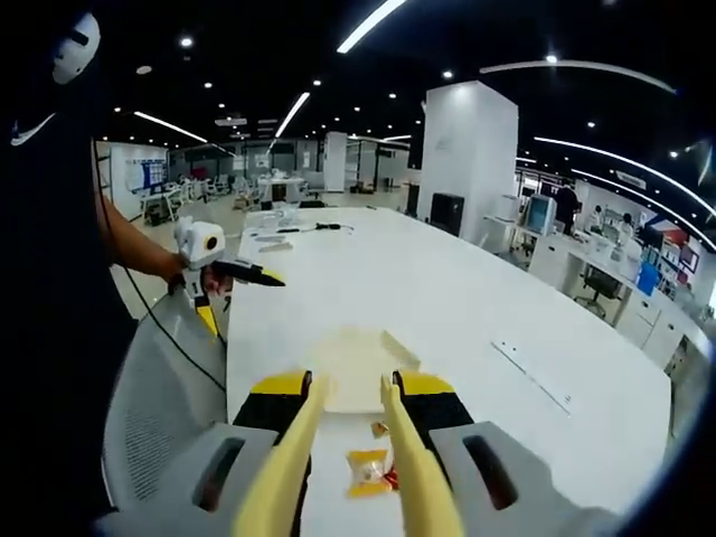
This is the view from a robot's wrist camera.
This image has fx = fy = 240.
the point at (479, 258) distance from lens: 102.0 cm
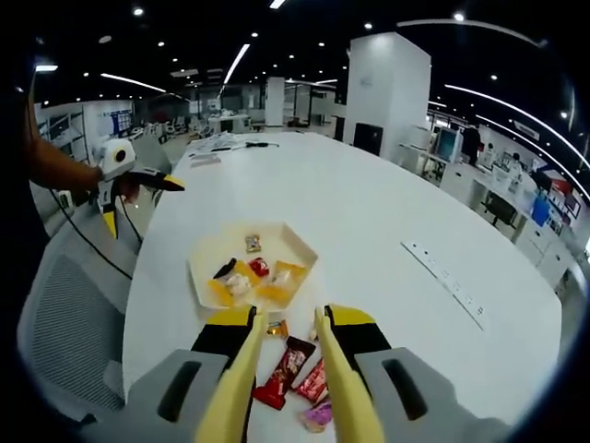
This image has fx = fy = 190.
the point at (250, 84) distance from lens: 546.4 cm
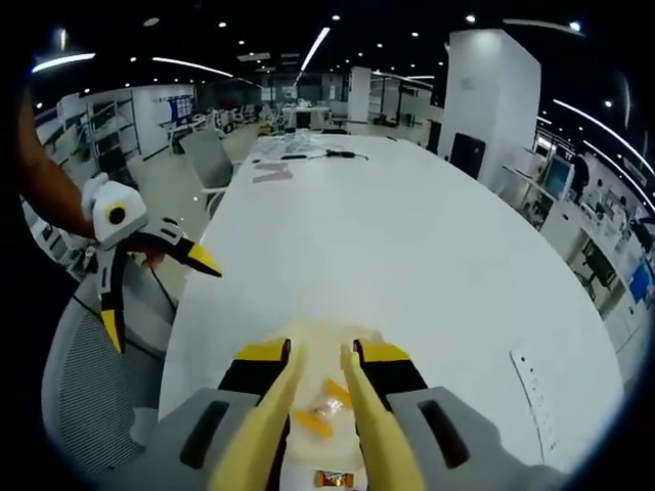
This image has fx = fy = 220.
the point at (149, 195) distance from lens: 269.2 cm
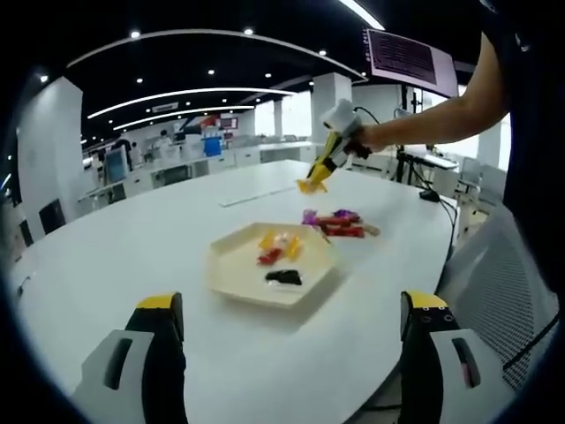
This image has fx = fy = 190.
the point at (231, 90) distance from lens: 466.2 cm
